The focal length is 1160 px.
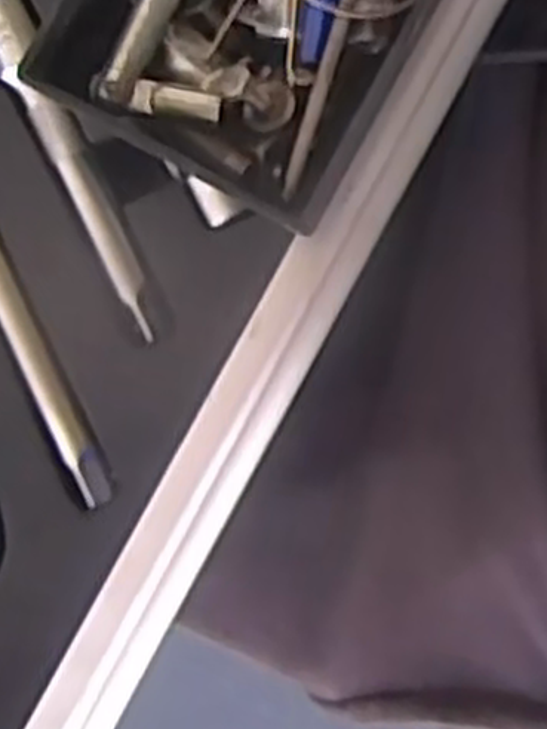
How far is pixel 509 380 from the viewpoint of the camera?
37.8cm

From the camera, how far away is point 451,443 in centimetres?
38.3

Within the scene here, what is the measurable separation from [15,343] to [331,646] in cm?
14.8

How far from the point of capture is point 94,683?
326 mm

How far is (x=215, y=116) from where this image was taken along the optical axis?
1.072ft

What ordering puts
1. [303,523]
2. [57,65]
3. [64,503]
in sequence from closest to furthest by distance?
[57,65] < [64,503] < [303,523]

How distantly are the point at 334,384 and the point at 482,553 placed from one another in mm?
72

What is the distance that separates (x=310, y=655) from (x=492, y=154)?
0.18 metres

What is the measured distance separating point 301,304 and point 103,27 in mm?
98

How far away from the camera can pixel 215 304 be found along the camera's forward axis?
14.03 inches

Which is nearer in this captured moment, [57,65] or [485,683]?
[57,65]

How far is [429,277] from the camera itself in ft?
1.27

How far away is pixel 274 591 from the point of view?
40.9cm

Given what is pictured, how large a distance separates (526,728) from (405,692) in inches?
1.58

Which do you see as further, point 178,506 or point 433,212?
point 433,212

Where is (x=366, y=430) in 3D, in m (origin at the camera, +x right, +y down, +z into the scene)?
(0.031, 0.022, 0.393)

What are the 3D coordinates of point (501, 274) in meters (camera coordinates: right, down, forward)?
(0.075, -0.030, 0.381)

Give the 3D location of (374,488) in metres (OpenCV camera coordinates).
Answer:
(0.033, 0.041, 0.392)

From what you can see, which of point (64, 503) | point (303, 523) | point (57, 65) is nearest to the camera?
point (57, 65)

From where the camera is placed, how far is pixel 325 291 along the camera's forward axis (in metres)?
0.33

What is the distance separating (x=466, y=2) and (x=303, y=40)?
5.0cm

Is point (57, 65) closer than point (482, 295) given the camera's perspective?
Yes

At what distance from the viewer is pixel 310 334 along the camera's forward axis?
1.088 feet
